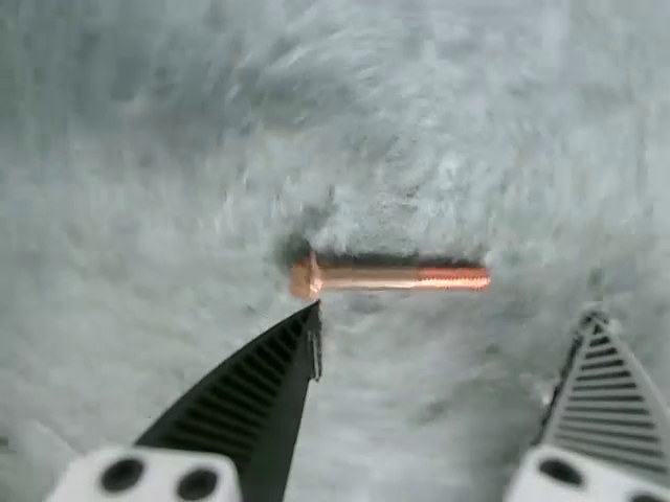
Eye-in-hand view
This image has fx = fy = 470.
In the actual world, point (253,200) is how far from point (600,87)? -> 13.3 centimeters
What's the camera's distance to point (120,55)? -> 16.9 centimeters
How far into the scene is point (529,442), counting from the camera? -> 20.9 centimeters
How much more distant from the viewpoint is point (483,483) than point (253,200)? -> 3.3 centimeters
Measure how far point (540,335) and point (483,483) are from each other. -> 7.5 centimeters
